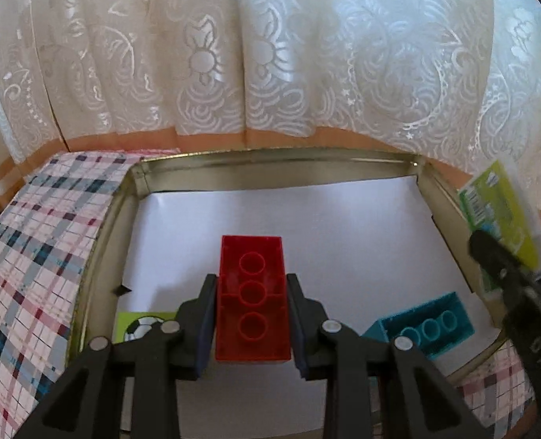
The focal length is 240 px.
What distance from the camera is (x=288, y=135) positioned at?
0.248 m

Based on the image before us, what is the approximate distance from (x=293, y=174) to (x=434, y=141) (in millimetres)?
180

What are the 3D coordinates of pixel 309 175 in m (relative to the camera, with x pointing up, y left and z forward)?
(0.042, -0.037, 0.225)

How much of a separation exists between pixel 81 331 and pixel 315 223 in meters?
0.184

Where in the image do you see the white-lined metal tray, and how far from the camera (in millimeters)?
[336, 171], 228 millimeters

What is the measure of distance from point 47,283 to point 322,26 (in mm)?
352

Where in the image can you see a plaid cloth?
(20,266)

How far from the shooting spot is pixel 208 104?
231mm

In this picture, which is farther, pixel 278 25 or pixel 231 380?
pixel 278 25

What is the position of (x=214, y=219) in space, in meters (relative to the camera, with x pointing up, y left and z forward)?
(0.000, 0.046, 0.194)

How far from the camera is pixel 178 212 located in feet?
0.634

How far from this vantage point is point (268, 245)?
0.124 m

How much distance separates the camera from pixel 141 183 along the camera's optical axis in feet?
0.611

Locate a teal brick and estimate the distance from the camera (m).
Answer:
(425, 327), 0.101 m

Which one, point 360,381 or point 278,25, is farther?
point 278,25

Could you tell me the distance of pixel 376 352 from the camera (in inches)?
2.62

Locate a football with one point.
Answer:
[139,325]

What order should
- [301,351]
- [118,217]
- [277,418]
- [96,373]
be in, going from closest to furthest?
1. [96,373]
2. [301,351]
3. [277,418]
4. [118,217]

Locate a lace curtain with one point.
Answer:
(257, 49)

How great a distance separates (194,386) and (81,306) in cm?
7.5

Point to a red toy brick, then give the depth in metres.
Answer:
(251, 297), 0.106 metres

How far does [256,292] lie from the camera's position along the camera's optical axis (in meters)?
0.108

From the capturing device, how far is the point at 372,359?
0.063 m
